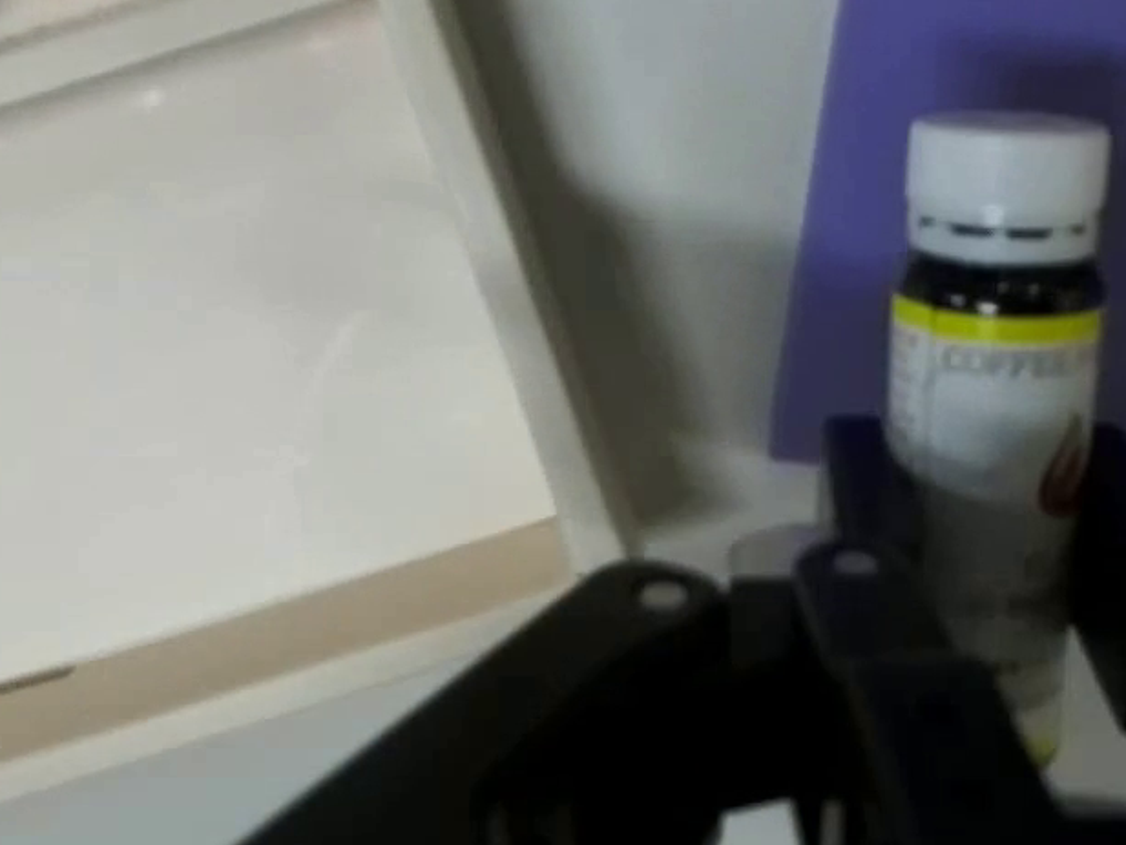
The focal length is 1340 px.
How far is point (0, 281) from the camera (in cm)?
18.5
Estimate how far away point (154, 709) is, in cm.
20.4
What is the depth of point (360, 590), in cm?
20.3
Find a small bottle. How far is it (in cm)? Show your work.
Pixel: (1004, 378)
Endpoints: (884, 427), (1088, 446)
Size in pixels = sqrt((1088 - 884)^2 + (446 - 427)^2) = 205 px
Actual size: about 2.3 cm
Depth = focal length * actual size / size in pixels = 1340 * 2.3 / 205 = 15.0 cm
